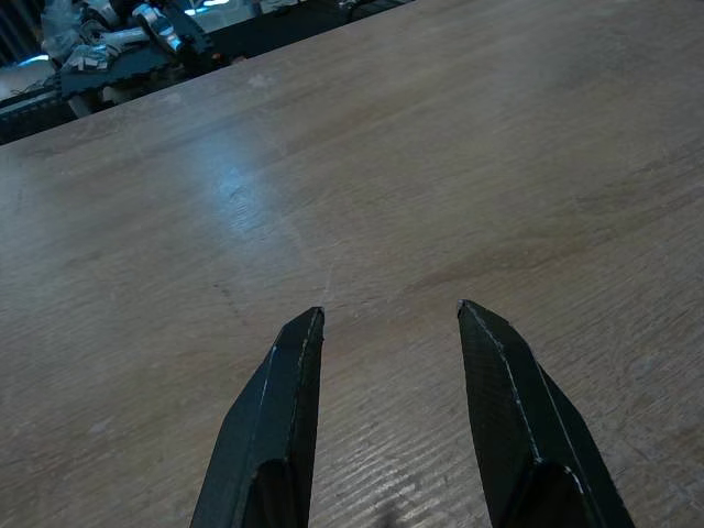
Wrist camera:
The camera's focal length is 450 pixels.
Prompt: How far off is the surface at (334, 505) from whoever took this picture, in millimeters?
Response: Roughly 145 millimeters.

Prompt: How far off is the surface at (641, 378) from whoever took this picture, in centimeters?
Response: Roughly 15.9 centimeters.

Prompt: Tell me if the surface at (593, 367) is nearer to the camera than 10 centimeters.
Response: No.

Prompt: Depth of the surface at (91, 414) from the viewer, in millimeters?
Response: Roughly 190 millimeters.

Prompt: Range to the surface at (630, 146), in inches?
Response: Roughly 10.3 inches.

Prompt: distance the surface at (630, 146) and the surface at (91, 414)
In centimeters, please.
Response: Roughly 30.7 centimeters.

